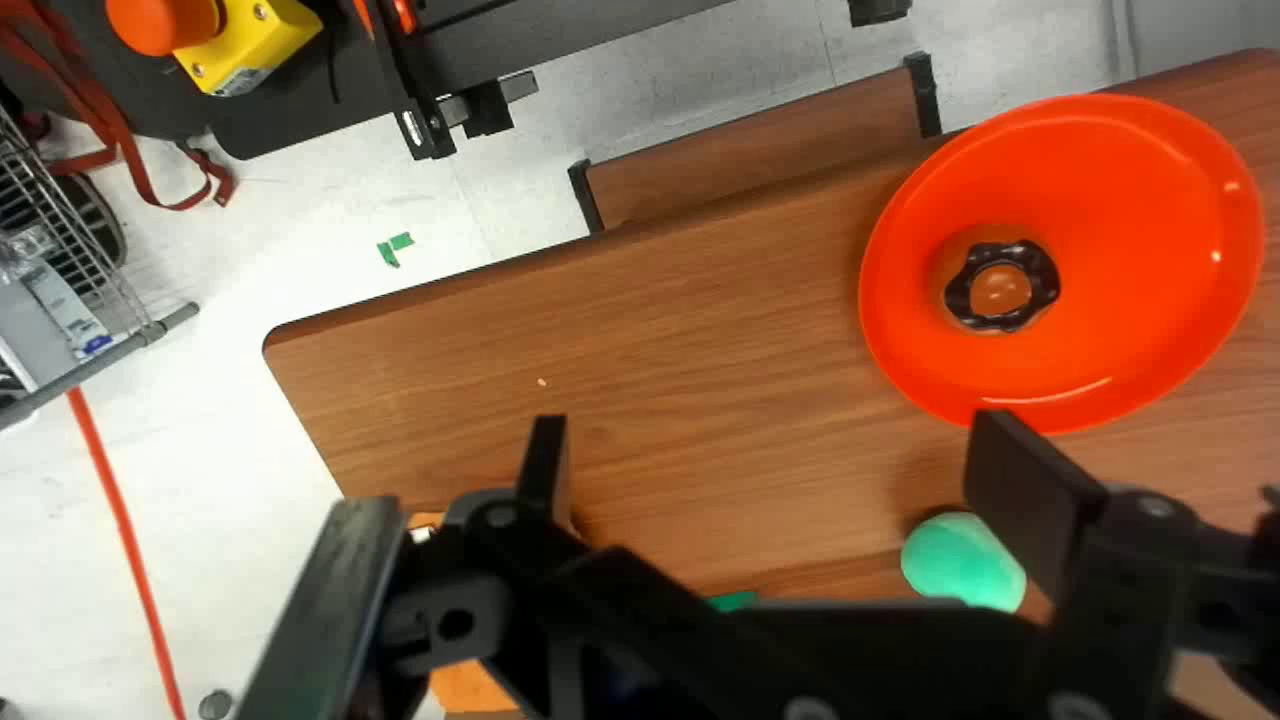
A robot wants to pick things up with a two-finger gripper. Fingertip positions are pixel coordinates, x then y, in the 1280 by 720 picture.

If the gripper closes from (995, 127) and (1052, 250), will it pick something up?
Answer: No

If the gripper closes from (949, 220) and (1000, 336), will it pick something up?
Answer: Yes

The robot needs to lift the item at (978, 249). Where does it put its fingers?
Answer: [[919, 316], [1057, 230]]

